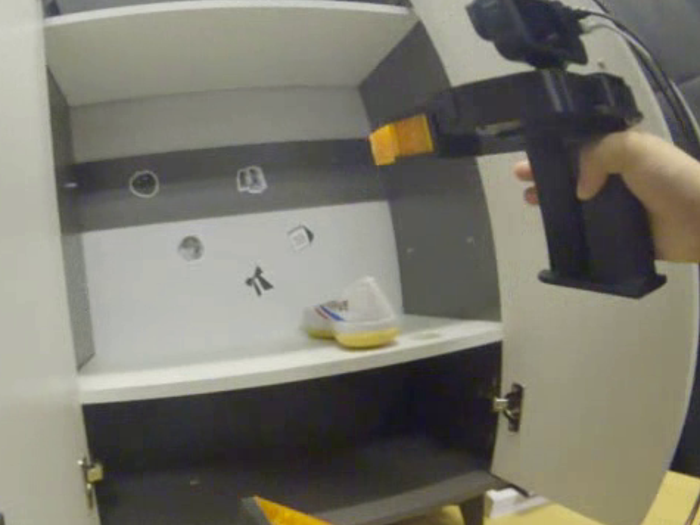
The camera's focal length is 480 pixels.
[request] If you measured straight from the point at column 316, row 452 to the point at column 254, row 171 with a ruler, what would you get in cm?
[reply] 49.2
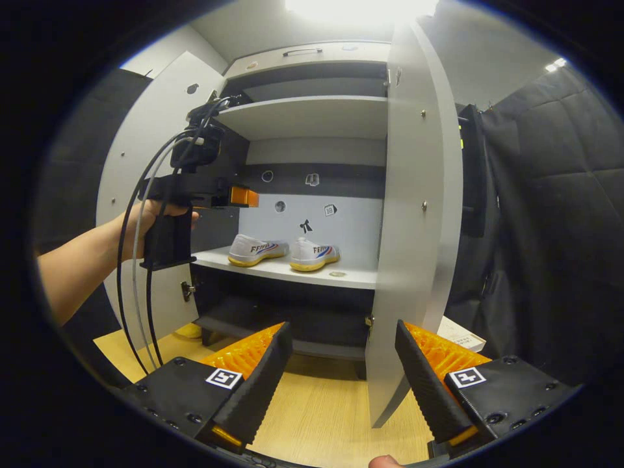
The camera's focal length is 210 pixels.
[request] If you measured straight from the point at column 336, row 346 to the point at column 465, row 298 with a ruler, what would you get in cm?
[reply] 84.5
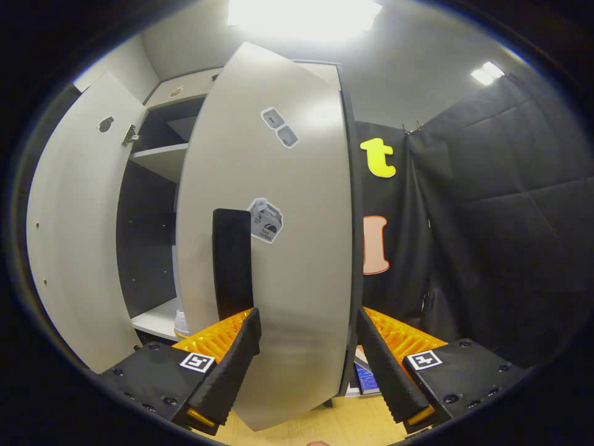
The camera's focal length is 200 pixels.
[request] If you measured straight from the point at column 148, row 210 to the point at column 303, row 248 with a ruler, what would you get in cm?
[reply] 43.7
